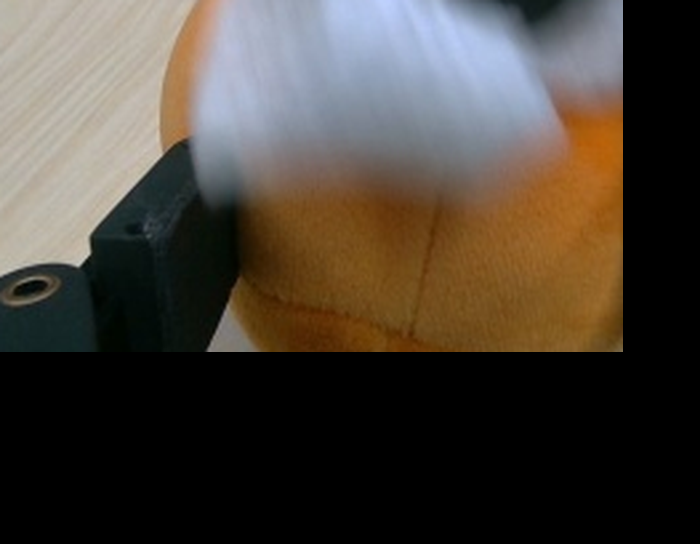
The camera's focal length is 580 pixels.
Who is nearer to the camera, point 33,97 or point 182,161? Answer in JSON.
{"answer": "point 182,161"}
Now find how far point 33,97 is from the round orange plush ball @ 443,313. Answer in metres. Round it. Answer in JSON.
{"answer_m": 0.22}
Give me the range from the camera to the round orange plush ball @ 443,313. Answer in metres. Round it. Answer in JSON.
{"answer_m": 0.08}
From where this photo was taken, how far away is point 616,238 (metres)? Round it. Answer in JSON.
{"answer_m": 0.08}
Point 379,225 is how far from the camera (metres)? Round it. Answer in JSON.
{"answer_m": 0.08}
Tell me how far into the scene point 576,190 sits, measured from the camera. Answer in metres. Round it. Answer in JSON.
{"answer_m": 0.08}
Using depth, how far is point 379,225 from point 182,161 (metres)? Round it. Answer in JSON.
{"answer_m": 0.03}
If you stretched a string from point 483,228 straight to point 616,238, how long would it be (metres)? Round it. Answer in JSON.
{"answer_m": 0.02}
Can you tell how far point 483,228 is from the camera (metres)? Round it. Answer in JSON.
{"answer_m": 0.08}
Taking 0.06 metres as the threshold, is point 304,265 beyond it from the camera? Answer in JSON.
{"answer": true}
